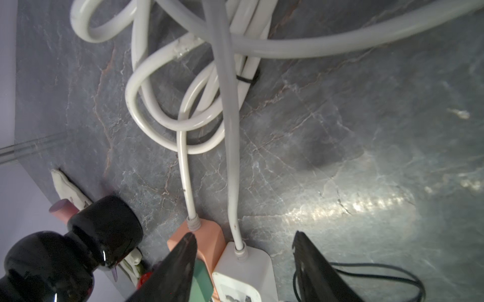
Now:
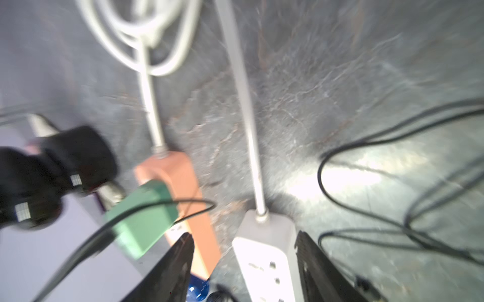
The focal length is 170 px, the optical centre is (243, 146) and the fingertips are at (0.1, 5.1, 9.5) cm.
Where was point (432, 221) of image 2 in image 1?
out of view
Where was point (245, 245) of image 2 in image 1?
out of view
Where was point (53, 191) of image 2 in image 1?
[85, 273]
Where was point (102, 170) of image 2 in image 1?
[129, 241]
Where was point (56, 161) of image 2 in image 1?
[82, 238]
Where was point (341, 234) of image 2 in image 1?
out of view
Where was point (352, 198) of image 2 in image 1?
out of view
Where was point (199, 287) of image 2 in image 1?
out of view
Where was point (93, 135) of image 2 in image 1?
[122, 205]
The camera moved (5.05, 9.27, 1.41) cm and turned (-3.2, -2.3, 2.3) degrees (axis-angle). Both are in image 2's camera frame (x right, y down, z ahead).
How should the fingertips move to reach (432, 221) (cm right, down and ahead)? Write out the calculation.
Match in image 1: out of view, so can't triangulate
Depth by eye ≈ 10.3 cm
Right of the camera ≈ 11.5 cm
Down from the camera ≈ 4.3 cm
Offset = (right, down, depth) - fingertips = (11.5, 4.3, 10.3) - (0.1, 5.1, 9.5) = (11.4, -0.8, 0.8) cm
Between the fingers? no
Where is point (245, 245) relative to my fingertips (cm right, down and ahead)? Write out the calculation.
Match in image 1: out of view, so can't triangulate
Depth by eye ≈ 14.7 cm
Right of the camera ≈ 0.2 cm
Down from the camera ≈ 8.0 cm
Offset = (right, down, depth) - fingertips = (0.2, 8.0, 14.7) - (0.1, 5.1, 9.5) = (0.1, 2.9, 5.2) cm
Between the fingers? no
